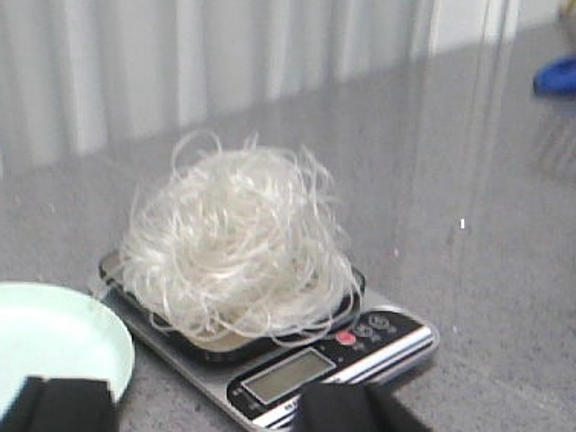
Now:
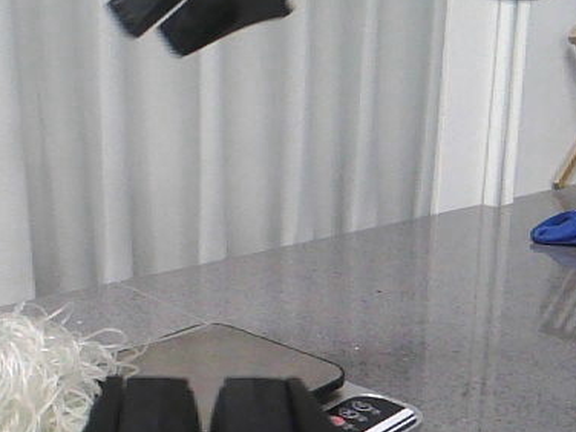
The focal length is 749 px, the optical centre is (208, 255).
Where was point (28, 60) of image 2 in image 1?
out of view
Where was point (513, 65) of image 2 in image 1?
out of view
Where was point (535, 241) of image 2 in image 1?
[537, 91]
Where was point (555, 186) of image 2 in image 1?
[561, 15]
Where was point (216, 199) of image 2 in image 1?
[196, 53]
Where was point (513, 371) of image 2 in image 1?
[508, 265]
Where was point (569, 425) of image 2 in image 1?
[562, 333]
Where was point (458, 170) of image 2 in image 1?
[460, 2]
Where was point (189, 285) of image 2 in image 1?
[168, 154]
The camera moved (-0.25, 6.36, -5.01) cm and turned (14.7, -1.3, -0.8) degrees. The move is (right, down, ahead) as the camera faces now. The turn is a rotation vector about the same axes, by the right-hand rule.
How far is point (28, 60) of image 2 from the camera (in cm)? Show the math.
Same point in image 1: out of view, so can't triangulate
Estimated depth ~ 76.6 cm
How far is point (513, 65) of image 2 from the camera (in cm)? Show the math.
Same point in image 1: out of view, so can't triangulate
Estimated depth ~ 120.6 cm
